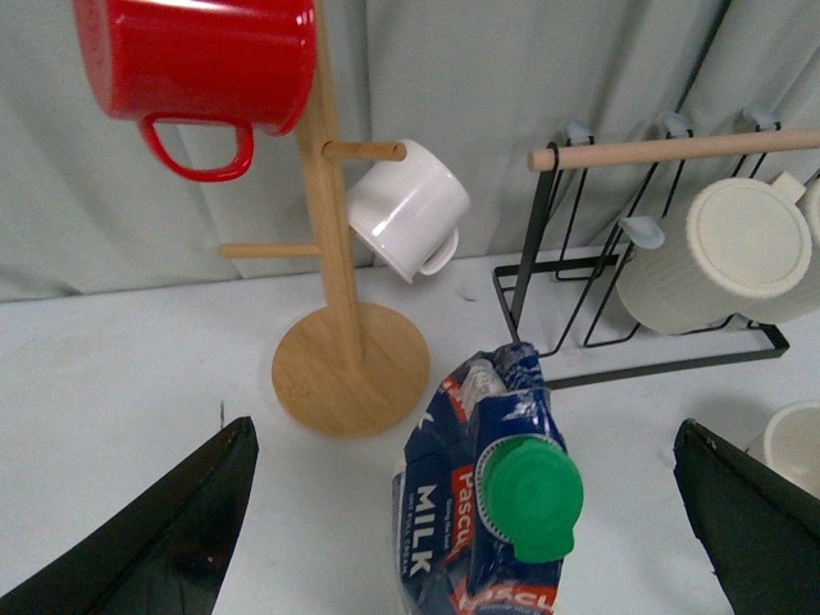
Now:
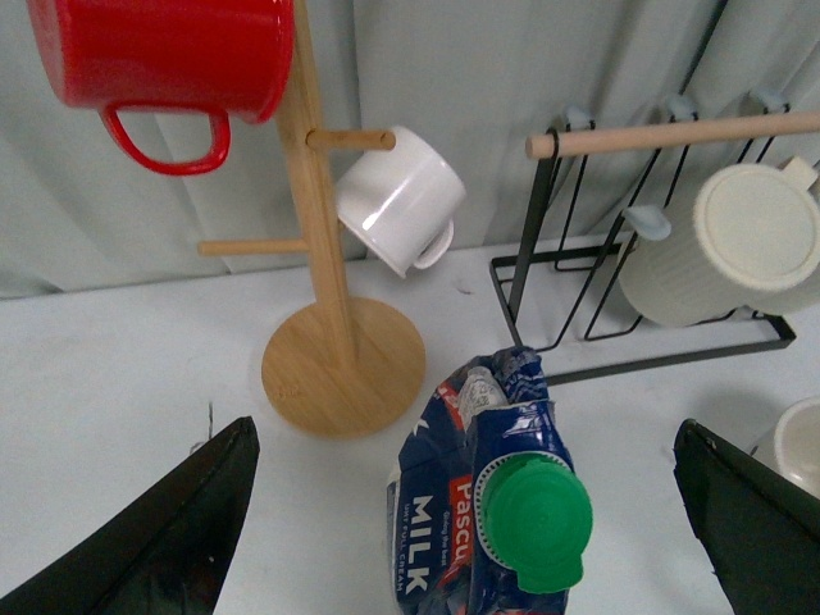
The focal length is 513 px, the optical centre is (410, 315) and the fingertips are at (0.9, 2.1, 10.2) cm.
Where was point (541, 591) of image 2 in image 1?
[536, 560]
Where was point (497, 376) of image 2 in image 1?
[498, 368]
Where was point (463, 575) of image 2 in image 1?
[464, 556]
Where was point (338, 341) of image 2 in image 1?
[347, 344]
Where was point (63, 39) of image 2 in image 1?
[113, 58]
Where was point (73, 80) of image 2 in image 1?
[119, 94]
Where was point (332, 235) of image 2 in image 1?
[343, 240]
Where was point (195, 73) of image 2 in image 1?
[227, 89]
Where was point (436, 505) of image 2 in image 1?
[439, 493]
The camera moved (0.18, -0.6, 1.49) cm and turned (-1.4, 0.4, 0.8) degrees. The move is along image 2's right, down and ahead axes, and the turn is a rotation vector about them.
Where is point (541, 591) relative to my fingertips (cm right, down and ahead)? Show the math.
In image 1: (536, 560)
Lens distortion: small
With the camera's turn undone = (536, 560) rotated by (1.4, -0.4, -0.8) degrees = (534, 543)
Shift in y = 543 - 591 = -48 px
Pixels from centre = 543 - 315 = 228 px
Depth = (focal length * move down - pixels from centre * move ahead) / shift = (513 * (-0.6) - 228 * 1.49) / (-48) = (-307.8 - 339.72) / (-48) = -647.52 / (-48) = 13.5 cm
Right of the camera = (x - centre x) * depth / focal length = (541 - 410) * 13.5 / 513 = 3.4 cm
Down from the camera = (y - centre y) * depth / focal length = (591 - 315) * 13.5 / 513 = 7.3 cm
Offset = (right, down, depth) - fingertips = (3.4, 7.3, 13.5) - (0.9, 2.1, 10.2) = (2.5, 5.2, 3.3) cm
If I closed now, would that point be between the fingertips? no
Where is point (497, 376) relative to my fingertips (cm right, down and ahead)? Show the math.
In image 1: (498, 368)
Lens distortion: small
With the camera's turn undone = (498, 368) rotated by (1.4, -0.4, -0.8) degrees = (495, 354)
Shift in y = 354 - 376 = -22 px
Pixels from centre = 354 - 315 = 39 px
Depth = (focal length * move down - pixels from centre * move ahead) / shift = (513 * (-0.6) - 39 * 1.49) / (-22) = (-307.8 - 58.11) / (-22) = -365.91 / (-22) = 16.6 cm
Right of the camera = (x - centre x) * depth / focal length = (497 - 410) * 16.6 / 513 = 2.8 cm
Down from the camera = (y - centre y) * depth / focal length = (376 - 315) * 16.6 / 513 = 2.0 cm
Offset = (right, down, depth) - fingertips = (2.8, 2.0, 16.6) - (0.9, 2.1, 10.2) = (1.9, -0.1, 6.4) cm
If I closed now, would that point be between the fingertips? no
